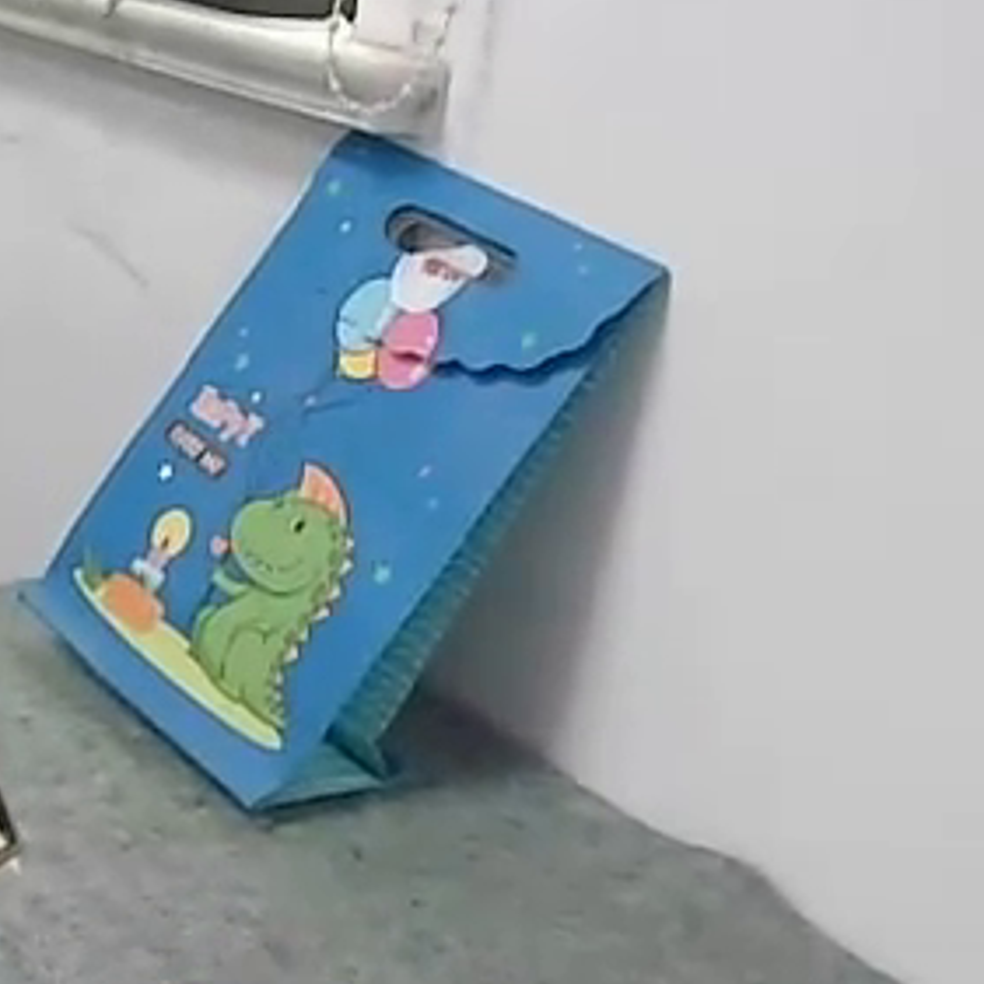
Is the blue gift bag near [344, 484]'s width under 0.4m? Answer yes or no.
yes
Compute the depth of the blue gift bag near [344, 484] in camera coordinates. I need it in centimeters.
Somewhere near 69cm.
